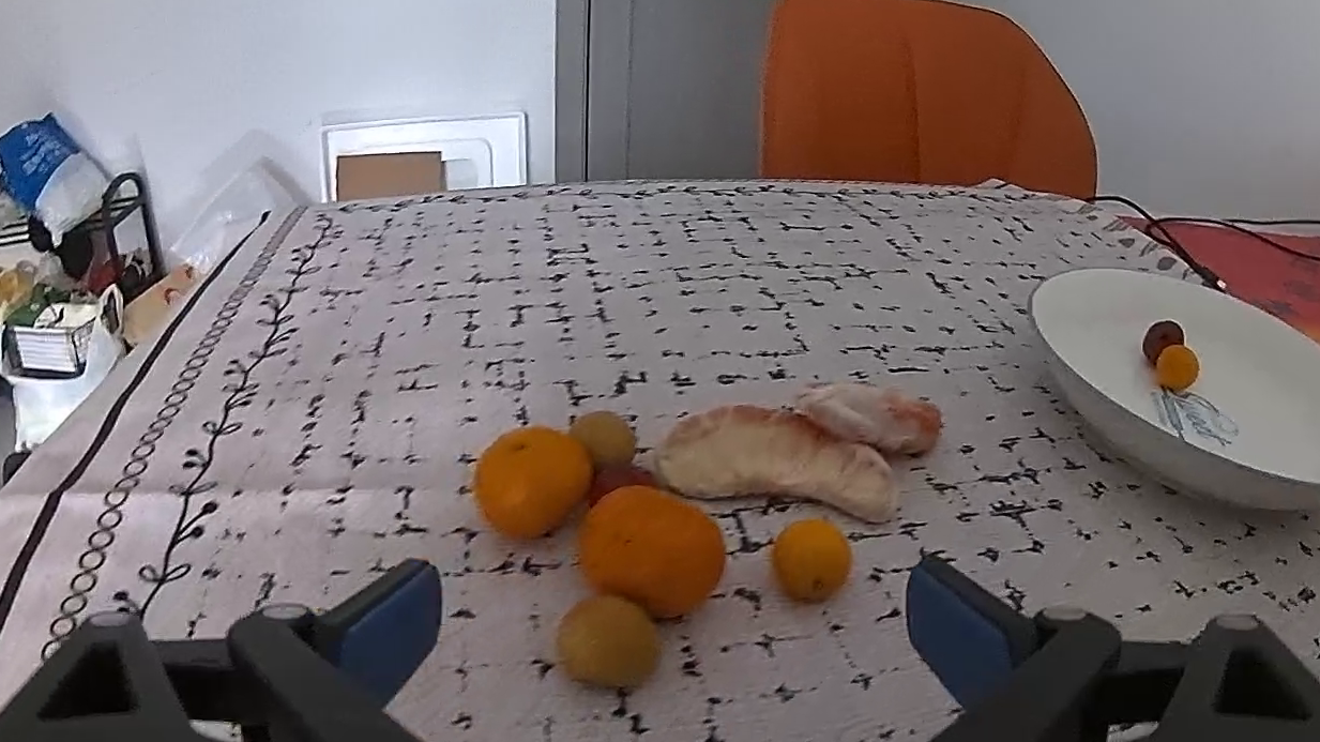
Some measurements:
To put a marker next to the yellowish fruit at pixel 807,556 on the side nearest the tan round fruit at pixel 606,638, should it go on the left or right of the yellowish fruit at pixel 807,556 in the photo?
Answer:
Left
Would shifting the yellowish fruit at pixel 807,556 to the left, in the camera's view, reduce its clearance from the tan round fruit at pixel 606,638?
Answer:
Yes
